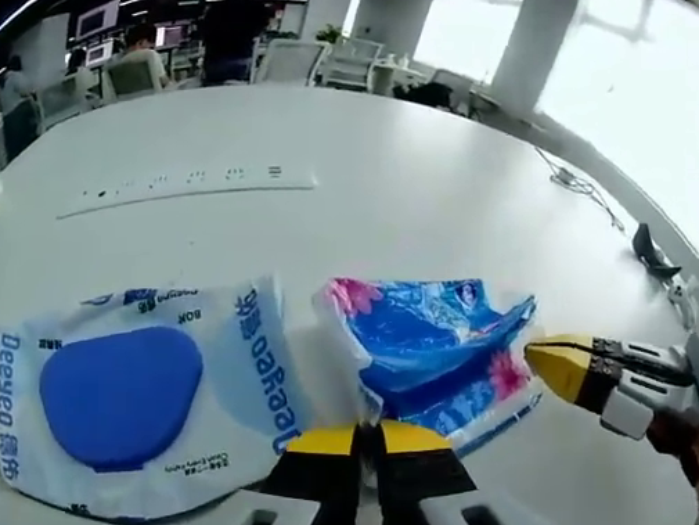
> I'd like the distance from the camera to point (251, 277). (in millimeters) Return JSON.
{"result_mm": 186}
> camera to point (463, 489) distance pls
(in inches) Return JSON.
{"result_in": 2.1}
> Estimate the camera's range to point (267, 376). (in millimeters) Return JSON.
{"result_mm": 124}
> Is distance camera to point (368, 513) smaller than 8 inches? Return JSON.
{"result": true}
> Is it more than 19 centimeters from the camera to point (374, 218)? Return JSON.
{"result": true}
